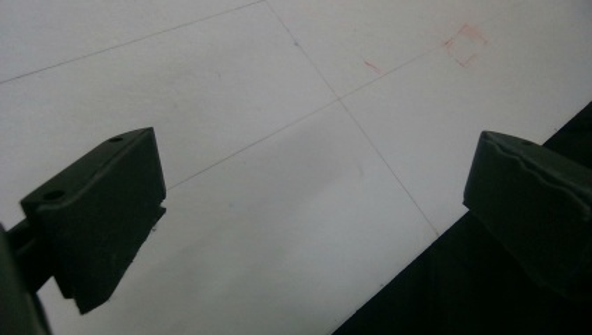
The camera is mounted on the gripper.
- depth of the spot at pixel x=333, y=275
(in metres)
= 0.164
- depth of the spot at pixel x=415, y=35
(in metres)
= 0.241
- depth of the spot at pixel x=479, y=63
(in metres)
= 0.248
